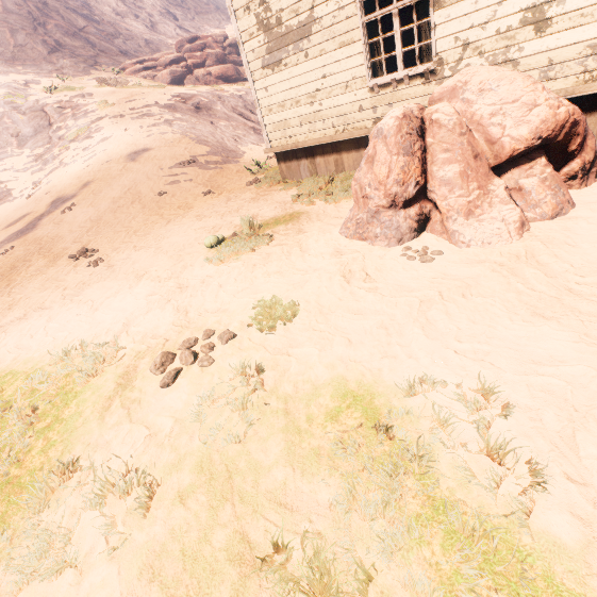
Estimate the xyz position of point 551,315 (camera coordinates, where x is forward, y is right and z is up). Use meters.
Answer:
(2.92, 2.10, -0.14)

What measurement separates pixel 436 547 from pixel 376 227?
3797mm

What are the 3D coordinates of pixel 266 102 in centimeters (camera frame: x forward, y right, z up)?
(888, -86, 522)

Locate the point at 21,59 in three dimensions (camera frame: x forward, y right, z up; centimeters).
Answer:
(2884, -2479, 2145)

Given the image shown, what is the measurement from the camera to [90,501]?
93.6 inches

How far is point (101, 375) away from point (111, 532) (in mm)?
2015

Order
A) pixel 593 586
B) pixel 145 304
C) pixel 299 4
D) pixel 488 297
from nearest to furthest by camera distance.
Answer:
pixel 593 586 → pixel 488 297 → pixel 145 304 → pixel 299 4

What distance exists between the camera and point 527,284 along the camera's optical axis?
333 cm

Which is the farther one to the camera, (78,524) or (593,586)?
(78,524)

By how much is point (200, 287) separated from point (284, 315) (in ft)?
6.56

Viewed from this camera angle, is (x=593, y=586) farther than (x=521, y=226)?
No

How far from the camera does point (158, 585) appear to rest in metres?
1.90

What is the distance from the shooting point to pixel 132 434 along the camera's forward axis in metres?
2.91

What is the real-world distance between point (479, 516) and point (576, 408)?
3.19ft

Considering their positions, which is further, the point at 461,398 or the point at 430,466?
the point at 461,398

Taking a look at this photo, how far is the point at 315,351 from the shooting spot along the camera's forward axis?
3.21m

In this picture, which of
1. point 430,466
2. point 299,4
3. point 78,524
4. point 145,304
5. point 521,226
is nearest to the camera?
point 430,466

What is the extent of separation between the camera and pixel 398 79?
22.4 ft

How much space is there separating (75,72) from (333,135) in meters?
32.7

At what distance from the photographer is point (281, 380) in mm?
3018

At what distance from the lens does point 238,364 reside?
3.37 m

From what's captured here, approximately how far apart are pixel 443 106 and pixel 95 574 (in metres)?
5.75

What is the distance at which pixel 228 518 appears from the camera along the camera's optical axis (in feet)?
6.95
